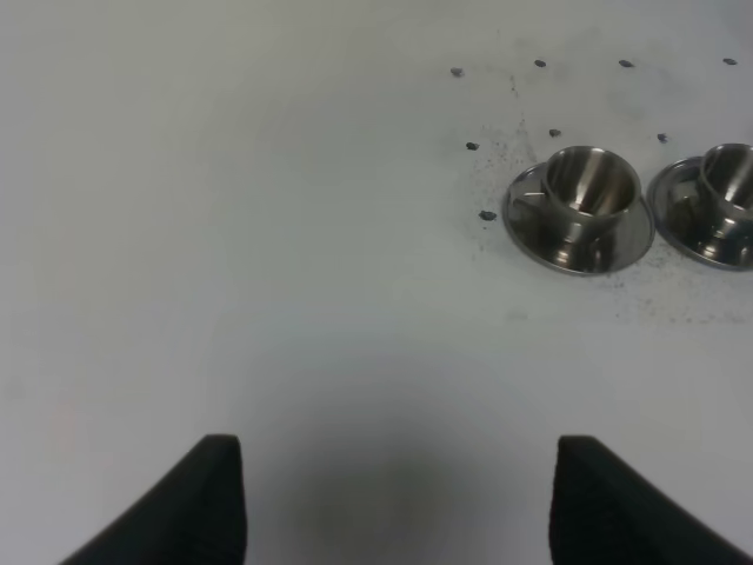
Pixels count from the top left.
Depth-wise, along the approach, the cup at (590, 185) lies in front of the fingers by 34 centimeters.
